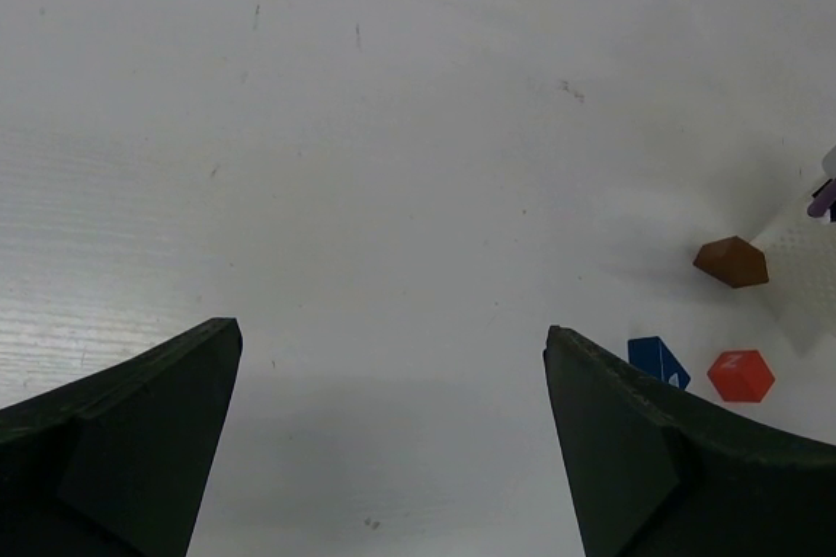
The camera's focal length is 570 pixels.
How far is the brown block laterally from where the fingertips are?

25.6 cm to the right, more or less.

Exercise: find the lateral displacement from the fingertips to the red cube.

Probably 25.3 cm to the right.

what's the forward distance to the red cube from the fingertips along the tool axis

Roughly 12.8 cm.

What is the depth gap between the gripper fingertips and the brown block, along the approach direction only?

Roughly 20.9 cm.

